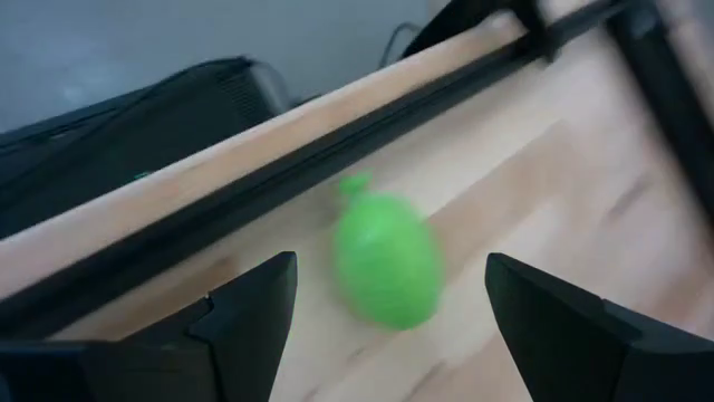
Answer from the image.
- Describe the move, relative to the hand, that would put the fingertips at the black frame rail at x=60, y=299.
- 4.8 in left, 0.9 in down and 0.6 in forward to get there.
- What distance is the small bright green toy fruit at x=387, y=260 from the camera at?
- Around 6.4 in.
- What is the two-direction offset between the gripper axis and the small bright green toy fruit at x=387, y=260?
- The alignment correction needed for the small bright green toy fruit at x=387, y=260 in the tool frame is 0.1 in right and 1.0 in down.
